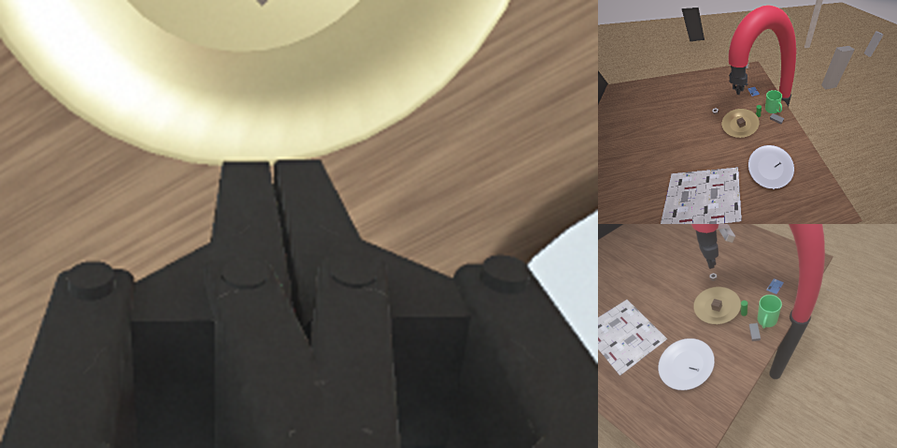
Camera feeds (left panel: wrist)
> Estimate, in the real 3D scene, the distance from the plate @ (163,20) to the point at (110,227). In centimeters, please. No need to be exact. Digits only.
10
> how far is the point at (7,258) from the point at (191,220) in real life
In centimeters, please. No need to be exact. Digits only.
9
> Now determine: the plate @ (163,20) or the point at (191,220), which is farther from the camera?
point at (191,220)
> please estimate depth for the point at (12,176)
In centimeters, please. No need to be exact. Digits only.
36
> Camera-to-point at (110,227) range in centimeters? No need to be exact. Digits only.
37
